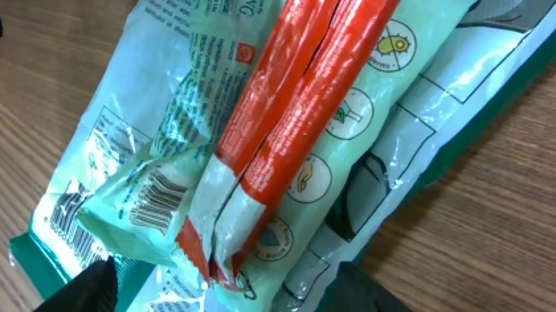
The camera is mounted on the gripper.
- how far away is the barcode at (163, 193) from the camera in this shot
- 13.2 centimetres
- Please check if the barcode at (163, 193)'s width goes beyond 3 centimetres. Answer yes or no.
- No
